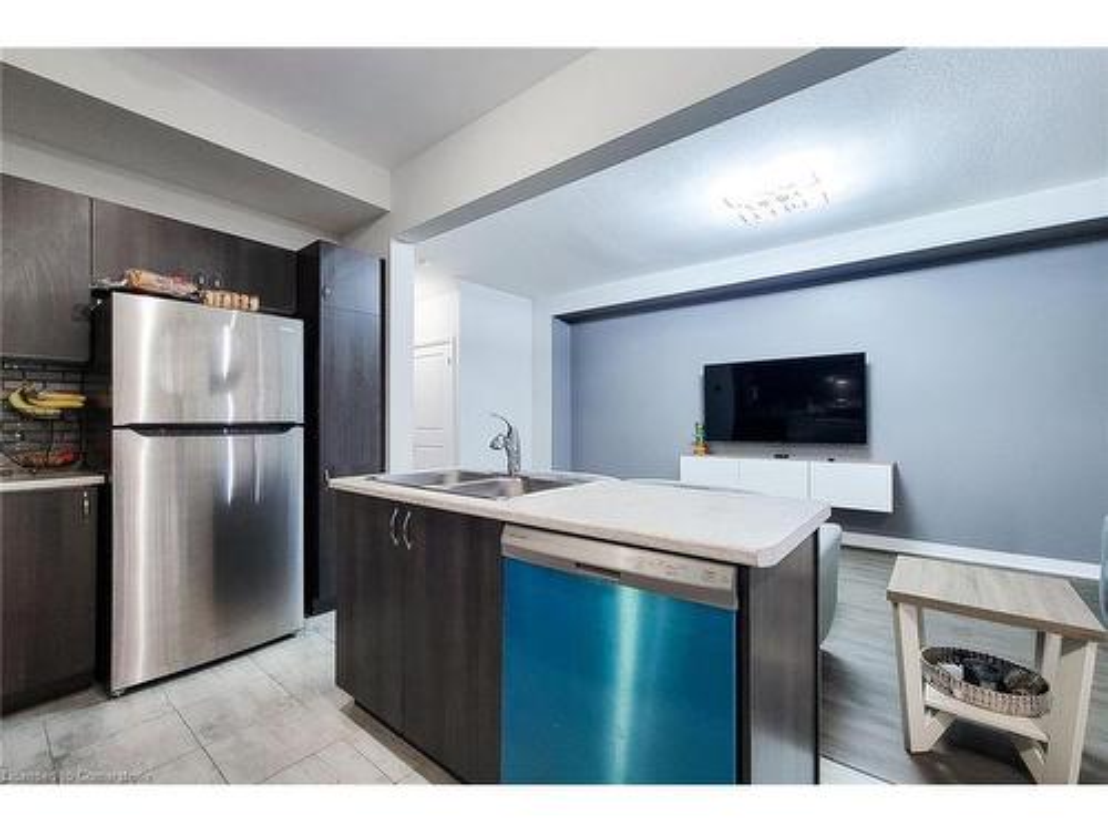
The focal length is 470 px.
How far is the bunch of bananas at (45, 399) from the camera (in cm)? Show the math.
Opposite edges: (4, 397), (83, 408)
Real size ~ 32.8 cm
Apparent size = sqrt((83 - 4)**2 + (408 - 397)**2) = 80 px
Depth = focal length * real size / apparent size = 470 * 32.8 / 80 = 192.7 cm
